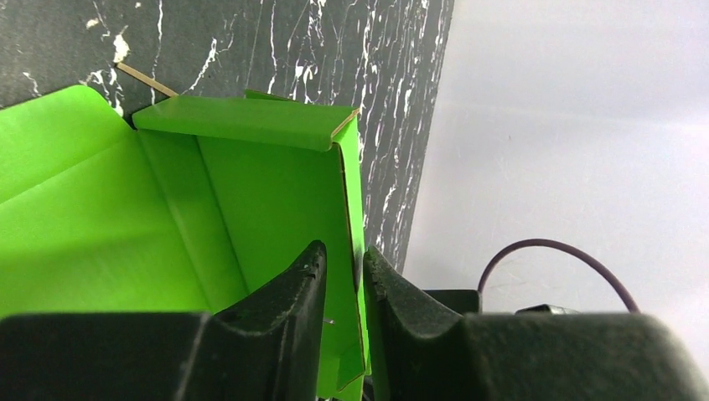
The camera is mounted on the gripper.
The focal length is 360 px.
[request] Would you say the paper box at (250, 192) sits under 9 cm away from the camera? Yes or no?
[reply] no
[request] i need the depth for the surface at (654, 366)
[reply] approximately 3.1 cm
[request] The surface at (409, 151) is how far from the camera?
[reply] approximately 59.4 cm
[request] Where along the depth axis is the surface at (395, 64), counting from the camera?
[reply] approximately 43.6 cm
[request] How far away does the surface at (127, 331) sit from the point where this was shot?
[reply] approximately 3.2 cm
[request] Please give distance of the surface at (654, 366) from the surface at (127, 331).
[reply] approximately 4.6 cm
